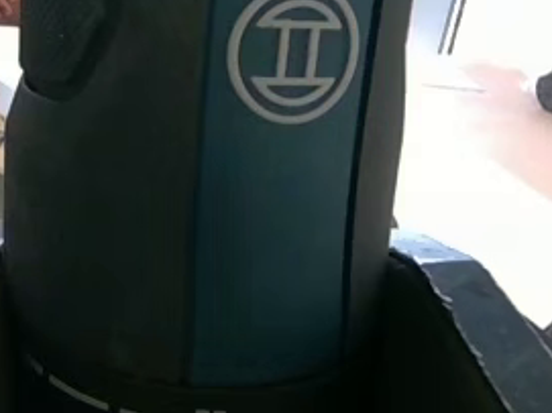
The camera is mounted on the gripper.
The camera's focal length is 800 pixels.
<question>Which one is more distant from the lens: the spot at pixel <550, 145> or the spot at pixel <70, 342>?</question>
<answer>the spot at pixel <550, 145></answer>
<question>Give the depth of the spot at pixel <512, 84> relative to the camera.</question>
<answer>0.775 m</answer>
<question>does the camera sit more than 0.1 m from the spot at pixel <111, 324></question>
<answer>no</answer>
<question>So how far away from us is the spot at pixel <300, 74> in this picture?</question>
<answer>0.065 m</answer>
